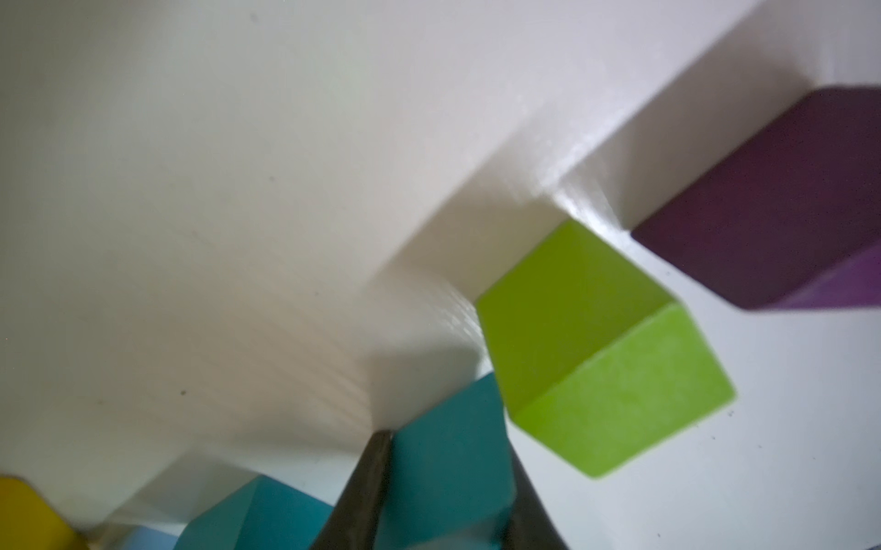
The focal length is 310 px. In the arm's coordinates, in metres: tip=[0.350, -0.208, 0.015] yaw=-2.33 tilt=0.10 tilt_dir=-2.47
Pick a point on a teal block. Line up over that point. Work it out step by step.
Teal block: at (449, 476)
Where the gripper would land: (438, 437)
Gap right in the image ≈ 0.000 m
Gap up in the image ≈ 0.017 m (measured parallel to the ground, though from here the point appears below the landing spot)
Image right, in the arm's axes = (cos(yaw), sin(yaw)) = (cos(-2.33), sin(-2.33)) = (-0.688, -0.725)
Image up, in the arm's axes = (-sin(yaw), cos(yaw)) = (0.725, -0.688)
Move = gap right * image right + gap up * image up = 0.000 * (-0.688, -0.725) + 0.017 * (0.725, -0.688) = (0.012, -0.012) m
Target = tip + move = (0.350, -0.208) + (0.012, -0.012) = (0.362, -0.220) m
Length of the move = sqrt(0.012^2 + (-0.012)^2) = 0.017 m
Lined up already (within 0.02 m)? 0.017 < 0.02, so yes
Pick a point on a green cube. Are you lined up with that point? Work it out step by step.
Green cube: at (605, 353)
Where the gripper would land: (438, 437)
Gap right in the image ≈ 0.022 m
Gap up in the image ≈ 0.058 m
Image right, in the arm's axes = (cos(yaw), sin(yaw)) = (cos(-2.33), sin(-2.33)) = (-0.688, -0.725)
Image up, in the arm's axes = (-sin(yaw), cos(yaw)) = (0.725, -0.688)
Move = gap right * image right + gap up * image up = 0.022 * (-0.688, -0.725) + 0.058 * (0.725, -0.688) = (0.027, -0.056) m
Target = tip + move = (0.350, -0.208) + (0.027, -0.056) = (0.377, -0.264) m
Length of the move = sqrt(0.027^2 + (-0.056)^2) = 0.062 m
Lined up (within 0.02 m)? 0.062 >= 0.02, so no
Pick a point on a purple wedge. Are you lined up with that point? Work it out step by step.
Purple wedge: at (781, 201)
Where the gripper would land: (438, 437)
Gap right in the image ≈ 0.056 m
Gap up in the image ≈ 0.075 m
Image right, in the arm's axes = (cos(yaw), sin(yaw)) = (cos(-2.33), sin(-2.33)) = (-0.688, -0.725)
Image up, in the arm's axes = (-sin(yaw), cos(yaw)) = (0.725, -0.688)
Move = gap right * image right + gap up * image up = 0.056 * (-0.688, -0.725) + 0.075 * (0.725, -0.688) = (0.016, -0.092) m
Target = tip + move = (0.350, -0.208) + (0.016, -0.092) = (0.366, -0.300) m
Length of the move = sqrt(0.016^2 + (-0.092)^2) = 0.093 m
Lined up (within 0.02 m)? 0.093 >= 0.02, so no
